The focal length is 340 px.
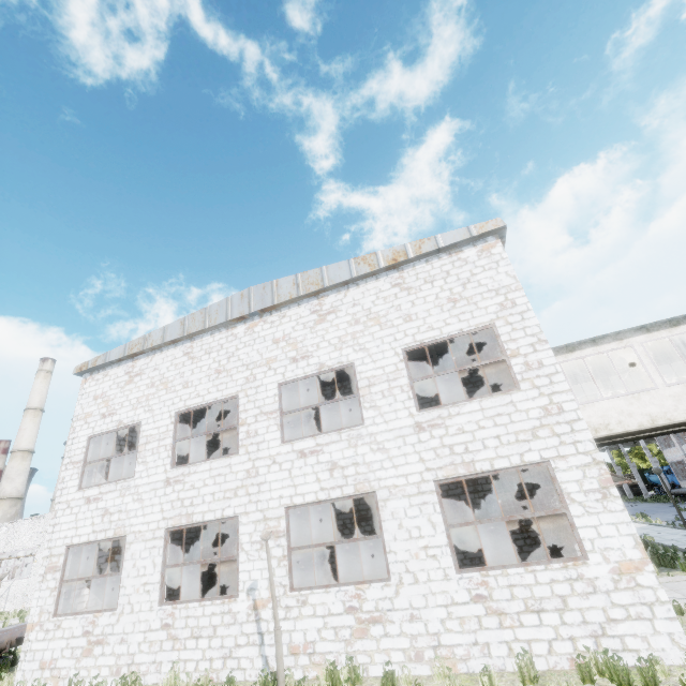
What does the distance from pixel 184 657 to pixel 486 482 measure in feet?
44.8

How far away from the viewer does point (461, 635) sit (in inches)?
306

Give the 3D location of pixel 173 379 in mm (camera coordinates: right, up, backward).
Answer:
(-6900, -1502, -13930)

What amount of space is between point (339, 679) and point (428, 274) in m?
11.1

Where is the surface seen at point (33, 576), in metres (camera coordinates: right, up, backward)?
(-28.16, -21.23, -31.23)

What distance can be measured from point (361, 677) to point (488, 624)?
3115 mm

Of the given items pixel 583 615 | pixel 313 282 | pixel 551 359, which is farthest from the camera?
pixel 313 282

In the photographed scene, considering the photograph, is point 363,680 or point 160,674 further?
point 160,674

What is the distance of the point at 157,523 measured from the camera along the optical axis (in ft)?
38.0

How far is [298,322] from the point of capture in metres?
12.9

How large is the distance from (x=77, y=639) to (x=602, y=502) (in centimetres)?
1583

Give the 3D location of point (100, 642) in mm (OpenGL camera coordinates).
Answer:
(-7532, -9294, -10641)

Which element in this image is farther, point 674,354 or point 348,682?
point 674,354

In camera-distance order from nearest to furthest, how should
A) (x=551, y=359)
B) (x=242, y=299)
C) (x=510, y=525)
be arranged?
(x=551, y=359) < (x=242, y=299) < (x=510, y=525)

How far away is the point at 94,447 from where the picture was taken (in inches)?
603

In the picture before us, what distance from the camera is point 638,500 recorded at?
47.7m

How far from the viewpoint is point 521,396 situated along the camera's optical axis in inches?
365

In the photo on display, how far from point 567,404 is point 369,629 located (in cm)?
749

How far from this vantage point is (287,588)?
9.39 metres

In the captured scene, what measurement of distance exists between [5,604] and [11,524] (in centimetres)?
706

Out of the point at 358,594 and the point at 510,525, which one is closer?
the point at 358,594

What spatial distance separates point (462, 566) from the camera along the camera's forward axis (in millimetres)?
15828

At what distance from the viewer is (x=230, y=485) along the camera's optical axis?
36.8 ft
